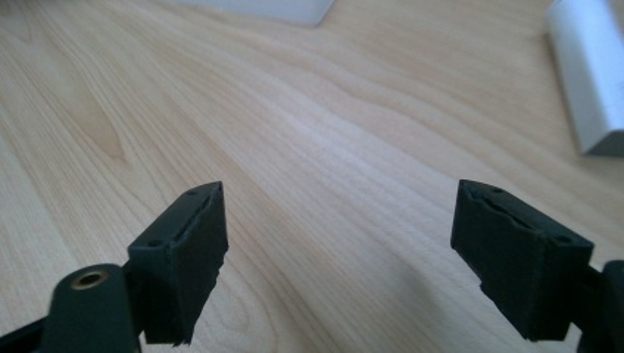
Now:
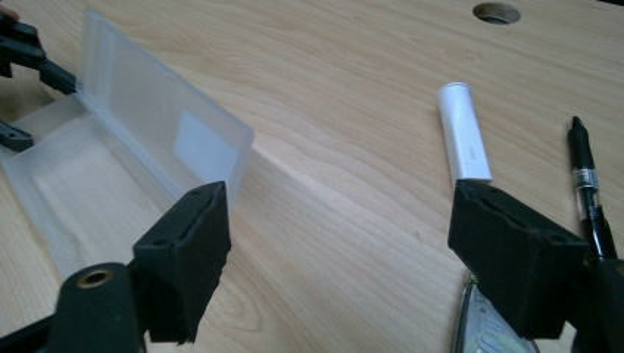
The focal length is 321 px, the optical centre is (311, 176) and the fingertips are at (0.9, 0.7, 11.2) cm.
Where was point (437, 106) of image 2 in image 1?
[546, 28]
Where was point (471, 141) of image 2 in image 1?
[620, 73]
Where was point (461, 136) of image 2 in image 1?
[600, 65]
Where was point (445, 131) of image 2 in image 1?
[561, 63]
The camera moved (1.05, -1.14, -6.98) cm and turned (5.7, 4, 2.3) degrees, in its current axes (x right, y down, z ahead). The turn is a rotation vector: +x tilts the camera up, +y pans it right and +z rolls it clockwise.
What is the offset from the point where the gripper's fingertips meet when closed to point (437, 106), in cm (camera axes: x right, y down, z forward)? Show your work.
Same point in image 1: (546, 28)
Lens distortion: small
With the camera's turn undone = (546, 28) rotated by (-5.7, -4, -2.3) degrees = (500, 63)
Parallax in x = 500 - 437 = 63 px
Pixels from centre = 500 - 311 = 189 px
Depth = (focal length * move right - pixels from centre * move ahead) / parallax = (321 * 1.05 - 189 * (-6.98)) / 63 = (337.05 - (-1319.22)) / 63 = 1656.27 / 63 = 26.3 cm
Right of the camera = (x - centre x) * depth / focal length = (437 - 311) * 26.3 / 321 = 10.3 cm
Down from the camera = (y - centre y) * depth / focal length = (106 - 176) * 26.3 / 321 = -5.7 cm
Offset = (right, down, depth) - fingertips = (10.3, -5.7, 26.3) - (0.9, 0.7, 11.2) = (9.4, -6.4, 15.1) cm
Is that point where the fingertips would close? no
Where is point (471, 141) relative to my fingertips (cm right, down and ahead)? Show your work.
Same point in image 1: (620, 73)
Lens distortion: small
With the camera's turn undone = (620, 73) rotated by (-5.7, -4, -2.3) degrees = (569, 102)
Parallax in x = 569 - 471 = 98 px
Pixels from centre = 569 - 311 = 258 px
Depth = (focal length * move right - pixels from centre * move ahead) / parallax = (321 * 1.05 - 258 * (-6.98)) / 98 = (337.05 - (-1800.84)) / 98 = 2137.89 / 98 = 21.8 cm
Right of the camera = (x - centre x) * depth / focal length = (471 - 311) * 21.8 / 321 = 10.9 cm
Down from the camera = (y - centre y) * depth / focal length = (141 - 176) * 21.8 / 321 = -2.4 cm
Offset = (right, down, depth) - fingertips = (10.9, -2.4, 21.8) - (0.9, 0.7, 11.2) = (10.0, -3.1, 10.6) cm
Is that point where the fingertips would close? no
